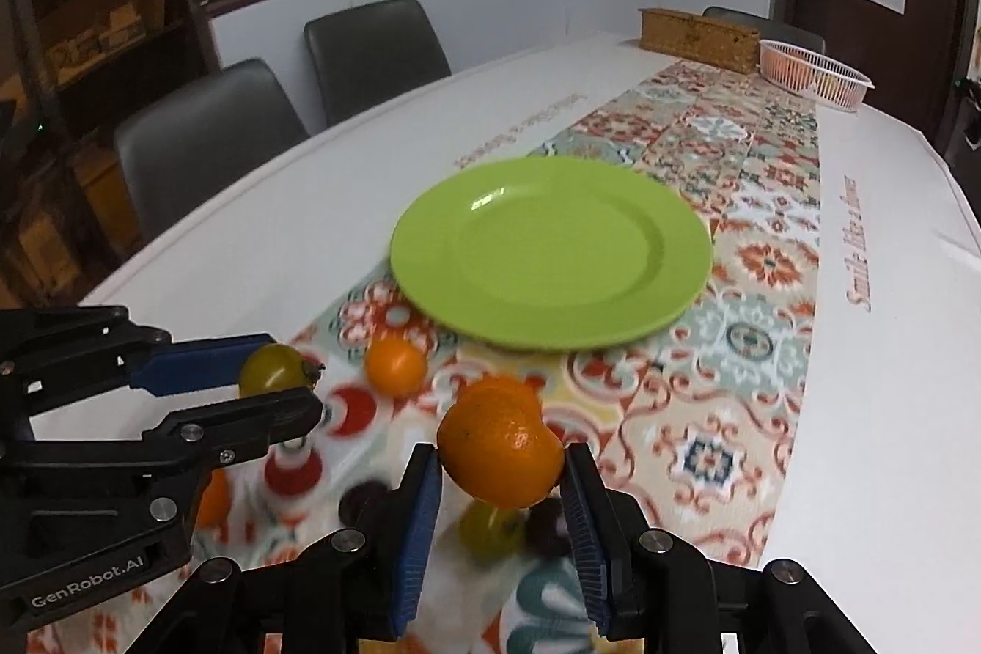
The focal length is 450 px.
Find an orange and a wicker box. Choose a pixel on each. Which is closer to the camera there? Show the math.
Orange: at (500, 452), depth ~ 10.7 cm
Wicker box: at (671, 32), depth ~ 75.6 cm
Comparison: 10.7 < 75.6
Closer: orange
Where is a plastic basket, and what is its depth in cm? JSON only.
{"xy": [814, 75], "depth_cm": 58.7}
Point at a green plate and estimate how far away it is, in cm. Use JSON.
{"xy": [561, 254], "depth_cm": 30.4}
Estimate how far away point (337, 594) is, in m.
0.063
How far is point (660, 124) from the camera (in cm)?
48.6
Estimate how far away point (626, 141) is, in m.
0.447
